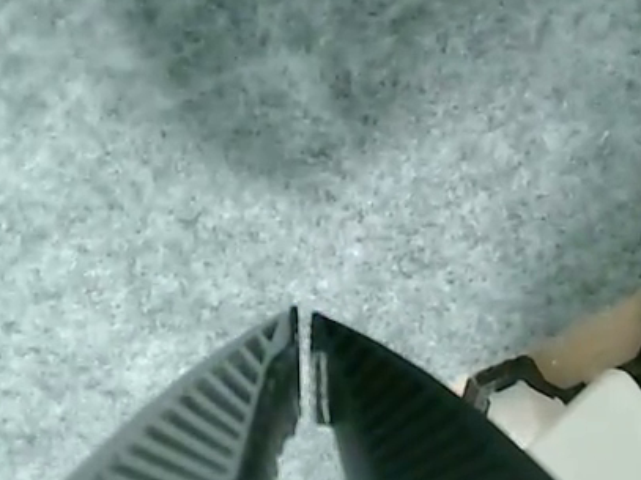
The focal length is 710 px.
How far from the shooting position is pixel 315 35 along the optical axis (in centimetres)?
13.1

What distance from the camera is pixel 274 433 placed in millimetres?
109

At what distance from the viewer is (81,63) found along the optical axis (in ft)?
0.419

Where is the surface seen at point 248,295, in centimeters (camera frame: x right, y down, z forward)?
(-1.6, 1.2, 16.1)

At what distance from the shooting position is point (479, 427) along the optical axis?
0.099 m

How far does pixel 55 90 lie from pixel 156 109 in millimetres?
18

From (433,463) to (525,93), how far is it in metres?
0.083

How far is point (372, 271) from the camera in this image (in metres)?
0.162

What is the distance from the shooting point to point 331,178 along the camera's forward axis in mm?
148

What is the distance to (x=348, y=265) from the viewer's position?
16.0 cm

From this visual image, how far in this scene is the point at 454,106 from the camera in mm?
143

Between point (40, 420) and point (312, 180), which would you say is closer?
point (312, 180)

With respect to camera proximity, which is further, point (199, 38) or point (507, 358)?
point (507, 358)

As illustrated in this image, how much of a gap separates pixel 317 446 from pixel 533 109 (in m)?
0.105

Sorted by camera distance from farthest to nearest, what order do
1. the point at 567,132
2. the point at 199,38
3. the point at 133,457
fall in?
the point at 567,132 > the point at 199,38 > the point at 133,457

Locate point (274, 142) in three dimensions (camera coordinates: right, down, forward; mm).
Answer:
(-9, -19, 141)

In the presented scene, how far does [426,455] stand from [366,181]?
2.70 inches

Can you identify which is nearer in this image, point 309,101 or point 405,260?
point 309,101

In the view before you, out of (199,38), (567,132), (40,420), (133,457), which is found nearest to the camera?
(133,457)

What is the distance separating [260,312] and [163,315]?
0.85 inches

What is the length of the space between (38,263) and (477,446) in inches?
3.84

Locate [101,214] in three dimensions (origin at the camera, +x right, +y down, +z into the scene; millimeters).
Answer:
(-44, -5, 145)

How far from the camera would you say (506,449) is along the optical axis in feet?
0.308
